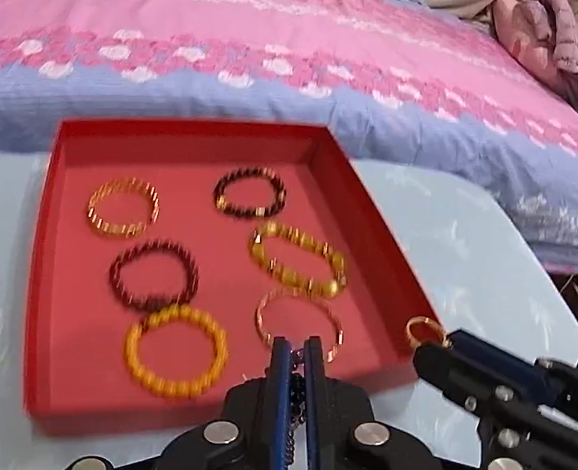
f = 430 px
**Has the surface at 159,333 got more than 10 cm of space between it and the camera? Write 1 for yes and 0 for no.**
1

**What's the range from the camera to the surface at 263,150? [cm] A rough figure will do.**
39 cm

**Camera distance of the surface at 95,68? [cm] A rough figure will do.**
39 cm

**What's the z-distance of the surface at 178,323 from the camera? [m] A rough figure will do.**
0.27 m

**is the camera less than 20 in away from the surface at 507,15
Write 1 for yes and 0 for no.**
0

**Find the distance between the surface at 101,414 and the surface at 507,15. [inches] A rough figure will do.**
51 in

